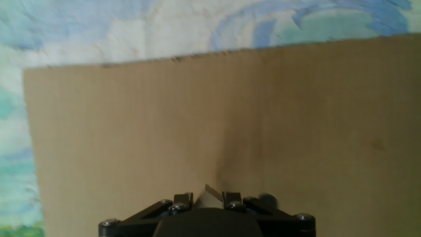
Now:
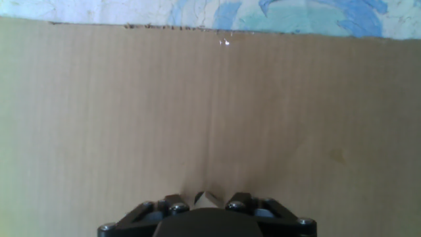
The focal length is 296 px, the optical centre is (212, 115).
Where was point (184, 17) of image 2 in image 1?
[224, 42]
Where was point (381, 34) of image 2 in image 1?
[407, 30]
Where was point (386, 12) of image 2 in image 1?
[410, 8]
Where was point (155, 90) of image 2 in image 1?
[208, 113]
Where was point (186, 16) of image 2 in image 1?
[226, 41]
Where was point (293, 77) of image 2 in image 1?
[332, 82]
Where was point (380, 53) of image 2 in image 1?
[409, 48]
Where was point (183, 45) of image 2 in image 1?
[227, 68]
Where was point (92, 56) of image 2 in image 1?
[145, 90]
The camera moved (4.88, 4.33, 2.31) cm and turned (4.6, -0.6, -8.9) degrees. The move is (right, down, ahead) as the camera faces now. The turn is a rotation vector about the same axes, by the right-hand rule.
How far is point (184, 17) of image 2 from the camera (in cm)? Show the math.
Same point in image 1: (224, 42)
Lens distortion: small
Without the rotation = (224, 42) rotated by (-4.6, 0.6, 8.9) degrees = (236, 70)
Parallax in y = 70 − 17 = 53 px
Pixels from centre = 70 − 115 = -45 px
Depth = (focal length × move down − pixels from centre × move ahead) / parallax = (296 × 4.33 − (-45) × 2.31) / 53 = (1281.68 − (-103.95)) / 53 = 1385.63 / 53 = 26.1 cm
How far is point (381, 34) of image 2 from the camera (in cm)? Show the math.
Same point in image 1: (407, 30)
Lens distortion: small
Without the rotation = (407, 30) rotated by (-4.6, 0.6, 8.9) degrees = (417, 85)
Parallax in y = 85 − 34 = 51 px
Pixels from centre = 85 − 115 = -30 px
Depth = (focal length × move down − pixels from centre × move ahead) / parallax = (296 × 4.33 − (-30) × 2.31) / 51 = (1281.68 − (-69.3)) / 51 = 1350.98 / 51 = 26.5 cm
